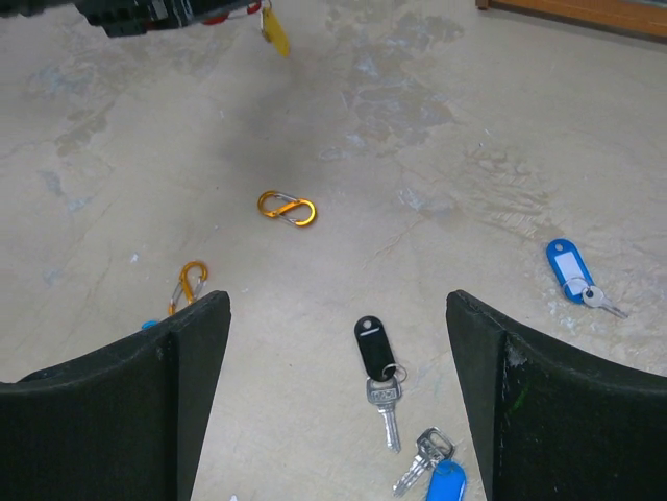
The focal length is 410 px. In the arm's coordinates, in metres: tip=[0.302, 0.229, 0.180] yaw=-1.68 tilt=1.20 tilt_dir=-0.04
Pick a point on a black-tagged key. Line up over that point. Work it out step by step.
Black-tagged key: at (369, 329)
Where the gripper would land: (378, 340)
Gap right in the picture ≈ -0.007 m
Gap up in the picture ≈ 0.008 m
Picture right, in the arm's axes = (cos(yaw), sin(yaw)) = (cos(-1.68), sin(-1.68)) = (-0.109, -0.994)
Picture up, in the arm's axes = (-sin(yaw), cos(yaw)) = (0.994, -0.109)
Move = gap right × picture right + gap up × picture up = -0.007 × (-0.109, -0.994) + 0.008 × (0.994, -0.109) = (0.009, 0.006) m
Goal = tip + move = (0.302, 0.229) + (0.009, 0.006) = (0.311, 0.235) m
Length of the move = √(0.009² + 0.006²) = 0.011 m
Already lined up (within 0.02 m)? 0.011 < 0.02, so yes
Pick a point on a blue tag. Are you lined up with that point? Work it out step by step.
Blue tag: at (448, 480)
Where the gripper would land: (378, 340)
Gap right in the picture ≈ 0.043 m
Gap up in the picture ≈ -0.094 m
Picture right, in the arm's axes = (cos(yaw), sin(yaw)) = (cos(-1.68), sin(-1.68)) = (-0.109, -0.994)
Picture up, in the arm's axes = (-sin(yaw), cos(yaw)) = (0.994, -0.109)
Move = gap right × picture right + gap up × picture up = 0.043 × (-0.109, -0.994) + (-0.094) × (0.994, -0.109) = (-0.098, -0.032) m
Goal = tip + move = (0.302, 0.229) + (-0.098, -0.032) = (0.204, 0.197) m
Length of the move = √((-0.098)² + (-0.032)²) = 0.103 m
Lined up (within 0.02 m)? 0.103 ≥ 0.02, so no
